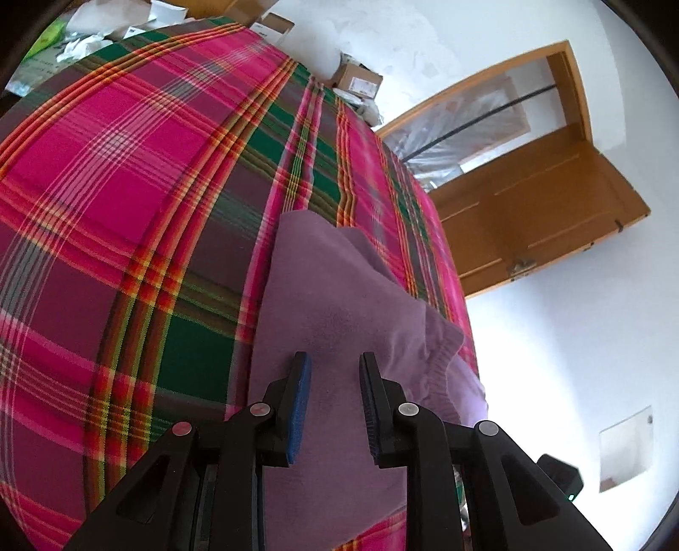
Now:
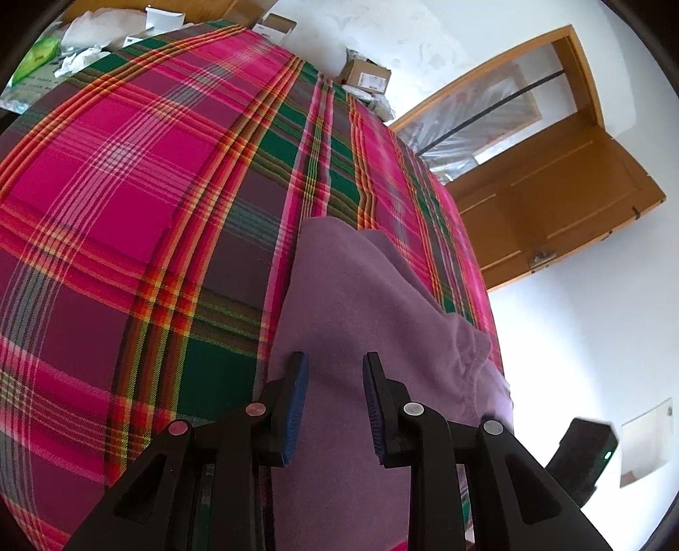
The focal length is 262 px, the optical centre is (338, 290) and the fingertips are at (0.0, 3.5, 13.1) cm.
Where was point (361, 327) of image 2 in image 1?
[340, 320]
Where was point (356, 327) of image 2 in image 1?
[335, 320]
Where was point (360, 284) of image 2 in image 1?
[338, 278]
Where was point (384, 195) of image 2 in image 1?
[365, 196]
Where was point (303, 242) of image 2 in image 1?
[282, 234]
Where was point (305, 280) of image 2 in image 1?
[285, 271]
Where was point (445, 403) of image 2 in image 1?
[419, 394]
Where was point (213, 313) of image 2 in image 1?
[196, 294]
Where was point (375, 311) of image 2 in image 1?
[353, 306]
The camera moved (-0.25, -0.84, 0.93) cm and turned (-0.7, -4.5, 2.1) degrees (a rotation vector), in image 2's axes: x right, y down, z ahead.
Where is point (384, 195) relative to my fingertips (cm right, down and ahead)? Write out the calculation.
Same point in image 1: (365, 196)
Lens distortion: small
With the camera's turn undone = (365, 196) rotated by (0.7, 4.5, -2.1) degrees = (383, 190)
Disparity in y = 190 - 195 = -5 px, too small to triangulate
Depth ≈ 31.4 cm
Right of the camera ≈ 5.9 cm
Down from the camera ≈ -12.2 cm
From the fingertips = (right, down, depth) - fingertips = (5.9, -12.2, 31.4) - (0.0, 3.5, 13.1) = (5.9, -15.7, 18.3) cm
Between the fingers? no
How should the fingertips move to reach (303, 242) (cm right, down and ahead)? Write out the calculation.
Same point in image 1: (282, 234)
Lens distortion: too large to triangulate
Depth ≈ 15.3 cm
Right of the camera = (x - centre x) · depth / focal length = (303 - 338) · 15.3 / 262 = -2.0 cm
Down from the camera = (y - centre y) · depth / focal length = (242 - 290) · 15.3 / 262 = -2.8 cm
From the fingertips = (right, down, depth) - fingertips = (-2.0, -2.8, 15.3) - (0.0, 3.5, 13.1) = (-2.0, -6.3, 2.2) cm
Between the fingers? no
